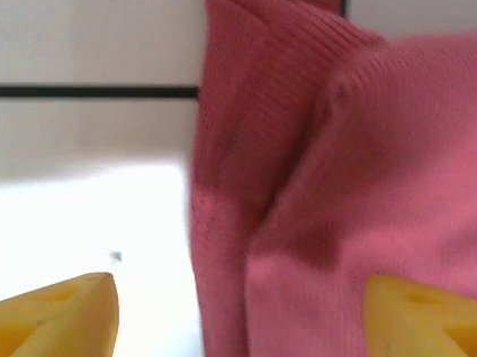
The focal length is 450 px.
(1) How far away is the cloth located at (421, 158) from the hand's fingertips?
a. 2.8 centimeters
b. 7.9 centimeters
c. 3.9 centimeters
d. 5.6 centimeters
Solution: d
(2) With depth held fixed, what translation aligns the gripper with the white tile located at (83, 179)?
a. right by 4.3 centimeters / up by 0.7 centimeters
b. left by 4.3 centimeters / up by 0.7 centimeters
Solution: b
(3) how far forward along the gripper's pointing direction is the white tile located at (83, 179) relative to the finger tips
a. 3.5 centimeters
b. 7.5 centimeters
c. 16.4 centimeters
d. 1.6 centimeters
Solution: a
